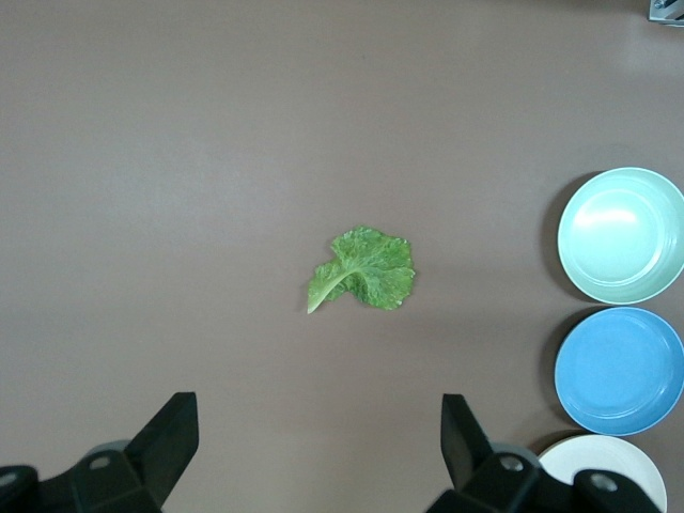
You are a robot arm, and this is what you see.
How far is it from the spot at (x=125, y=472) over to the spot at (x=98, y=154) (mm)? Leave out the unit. 618
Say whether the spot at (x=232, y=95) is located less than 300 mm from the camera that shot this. no
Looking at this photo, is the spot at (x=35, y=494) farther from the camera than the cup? no cup in view
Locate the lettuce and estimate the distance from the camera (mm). (x=363, y=269), 605 mm
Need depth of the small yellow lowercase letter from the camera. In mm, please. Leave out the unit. not in the image
